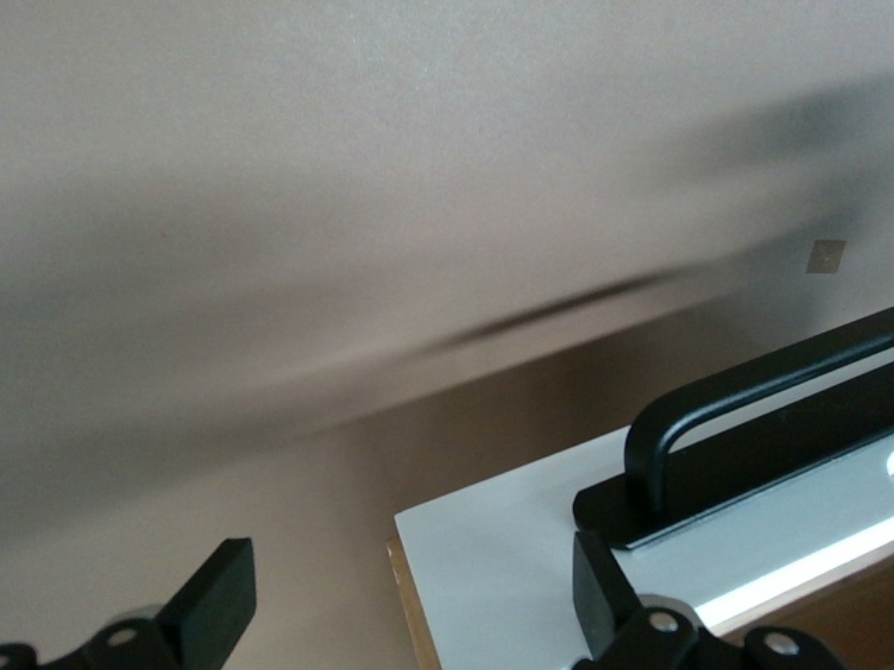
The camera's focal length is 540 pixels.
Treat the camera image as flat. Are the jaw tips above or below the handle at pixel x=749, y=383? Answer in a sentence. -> In the camera image, the jaw tips are below the handle at pixel x=749, y=383.
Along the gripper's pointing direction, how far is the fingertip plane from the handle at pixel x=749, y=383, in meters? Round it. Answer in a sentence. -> The axial distance from the jaws to the handle at pixel x=749, y=383 is 0.02 m.
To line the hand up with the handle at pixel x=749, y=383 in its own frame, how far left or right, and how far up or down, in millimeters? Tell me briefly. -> Shift 109 mm right and 47 mm up.
